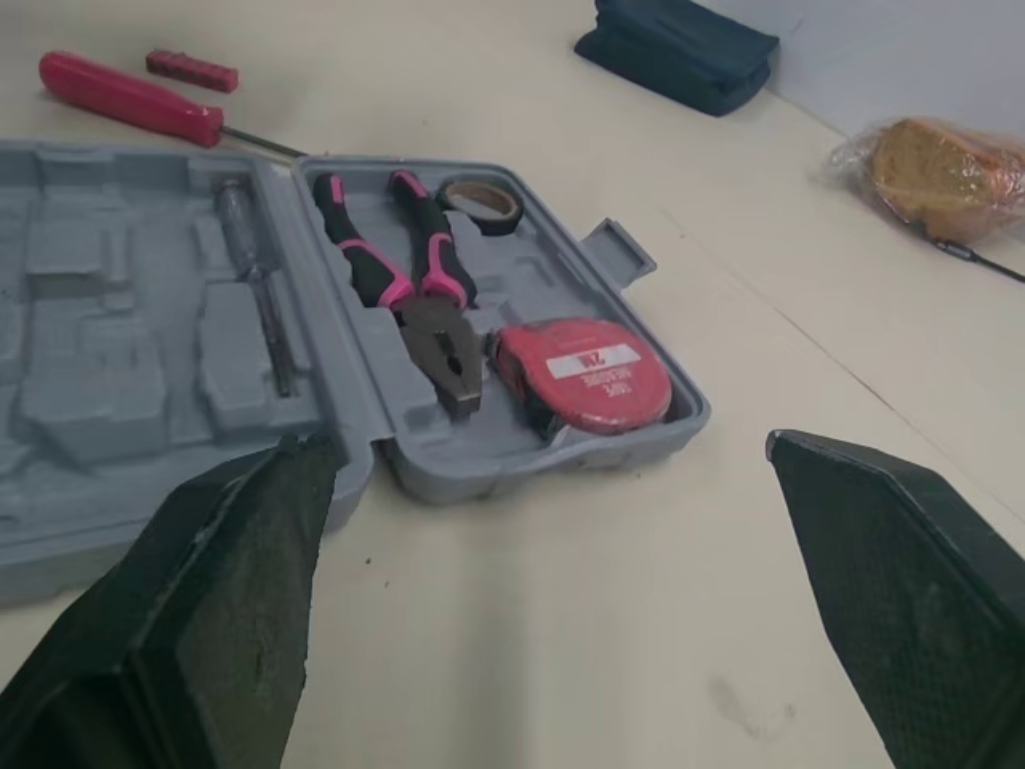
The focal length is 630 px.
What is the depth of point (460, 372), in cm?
21.6
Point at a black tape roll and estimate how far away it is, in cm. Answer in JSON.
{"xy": [492, 207], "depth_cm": 31.9}
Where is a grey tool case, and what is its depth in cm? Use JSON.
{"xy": [136, 383], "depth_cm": 18.4}
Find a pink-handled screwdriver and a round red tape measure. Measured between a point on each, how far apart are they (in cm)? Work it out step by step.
Pink-handled screwdriver: at (80, 80), depth ≈ 29.7 cm
Round red tape measure: at (582, 372), depth ≈ 22.4 cm
Offset in the image plane ≈ 27.2 cm
Depth offset = 29.7 - 22.4 = 7.3 cm
Total distance = √(offset in the image plane² + depth offset²) = √(27.2² + 7.3²) = 28.2 cm
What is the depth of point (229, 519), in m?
0.066
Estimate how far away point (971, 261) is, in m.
0.511
